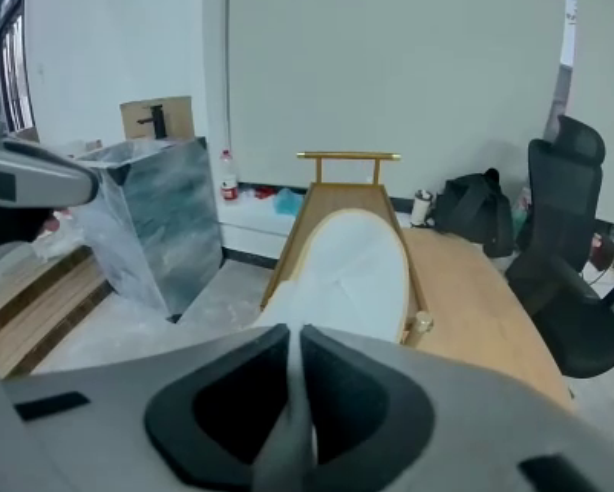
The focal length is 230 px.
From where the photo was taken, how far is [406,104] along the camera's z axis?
36.66 inches

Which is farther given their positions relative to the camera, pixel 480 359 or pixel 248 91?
pixel 248 91

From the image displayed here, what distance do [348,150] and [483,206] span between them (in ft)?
2.33

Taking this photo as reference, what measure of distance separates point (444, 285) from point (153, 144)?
4.745 ft

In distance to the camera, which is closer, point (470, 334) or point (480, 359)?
point (480, 359)

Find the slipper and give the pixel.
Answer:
(342,262)

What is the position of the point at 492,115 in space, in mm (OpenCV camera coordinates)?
(931, -604, 857)

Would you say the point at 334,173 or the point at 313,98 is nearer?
the point at 313,98

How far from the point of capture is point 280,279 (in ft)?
1.56

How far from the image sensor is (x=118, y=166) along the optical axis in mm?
615

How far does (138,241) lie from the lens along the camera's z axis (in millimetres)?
770

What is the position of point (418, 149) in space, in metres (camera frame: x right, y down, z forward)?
(0.574, -0.473, 1.043)

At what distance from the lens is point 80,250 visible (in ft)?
3.79

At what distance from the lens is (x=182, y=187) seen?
0.95m

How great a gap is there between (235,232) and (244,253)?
0.532ft

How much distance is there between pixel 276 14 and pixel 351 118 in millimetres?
647

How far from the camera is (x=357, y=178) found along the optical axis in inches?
47.34

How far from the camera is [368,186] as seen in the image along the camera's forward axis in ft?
3.00
